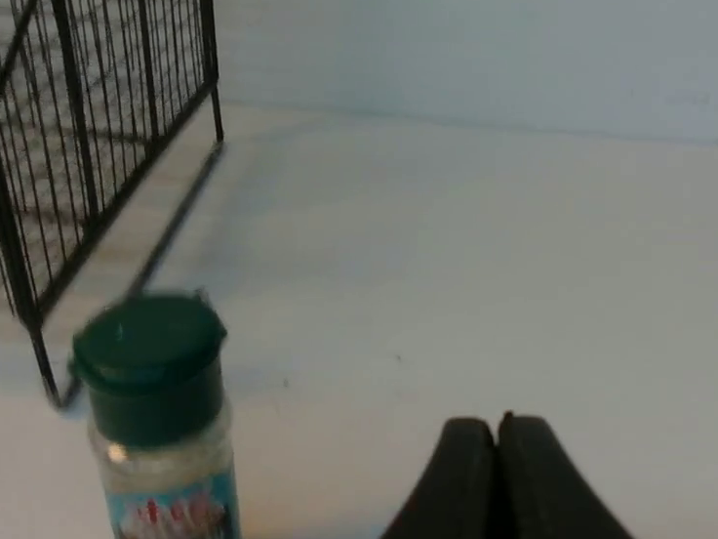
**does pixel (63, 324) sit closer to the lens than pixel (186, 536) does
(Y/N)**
N.

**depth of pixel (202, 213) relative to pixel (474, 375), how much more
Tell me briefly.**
4.5 inches, approximately.

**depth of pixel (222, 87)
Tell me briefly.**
Roughly 23.9 inches.

